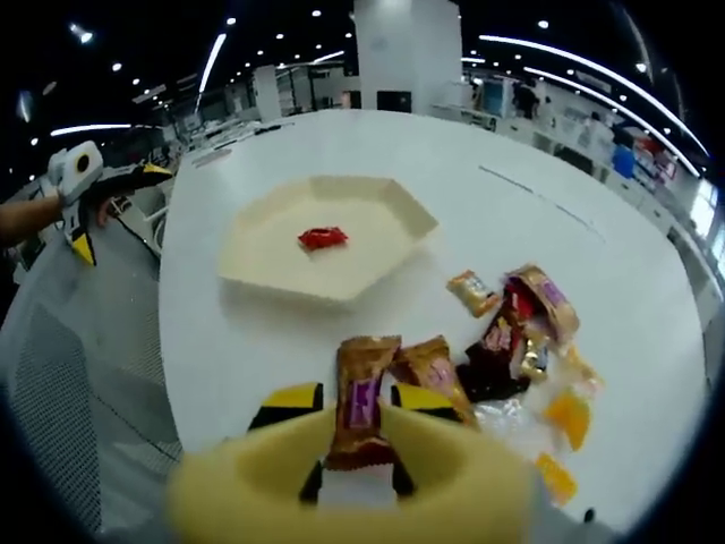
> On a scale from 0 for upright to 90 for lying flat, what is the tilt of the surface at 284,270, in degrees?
90
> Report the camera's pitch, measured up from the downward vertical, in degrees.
46
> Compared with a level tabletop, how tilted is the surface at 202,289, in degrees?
0
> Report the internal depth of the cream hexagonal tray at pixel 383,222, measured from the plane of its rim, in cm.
3
